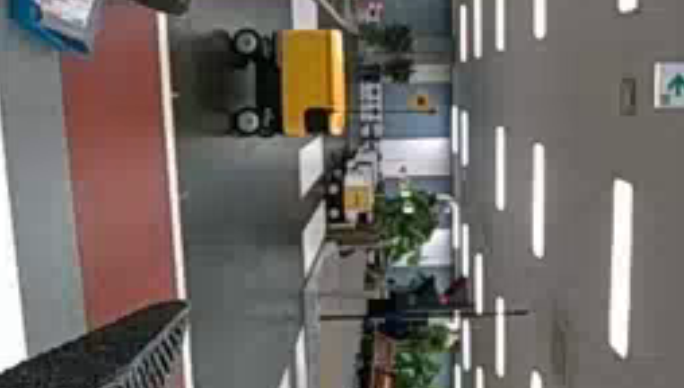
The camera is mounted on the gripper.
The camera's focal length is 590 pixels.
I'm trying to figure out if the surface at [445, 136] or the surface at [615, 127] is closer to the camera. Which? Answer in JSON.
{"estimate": "surface at [615, 127]"}
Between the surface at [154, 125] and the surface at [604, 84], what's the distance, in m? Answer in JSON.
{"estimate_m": 3.27}
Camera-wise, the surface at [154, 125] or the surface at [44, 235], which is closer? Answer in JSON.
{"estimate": "surface at [44, 235]"}
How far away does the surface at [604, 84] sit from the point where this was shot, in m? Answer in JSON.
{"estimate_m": 4.27}
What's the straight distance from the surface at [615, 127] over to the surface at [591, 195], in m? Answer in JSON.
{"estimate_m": 0.81}
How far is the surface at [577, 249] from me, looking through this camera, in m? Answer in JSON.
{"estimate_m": 5.15}
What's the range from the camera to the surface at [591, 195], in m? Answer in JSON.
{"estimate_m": 4.69}
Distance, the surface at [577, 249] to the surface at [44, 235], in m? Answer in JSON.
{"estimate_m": 4.43}
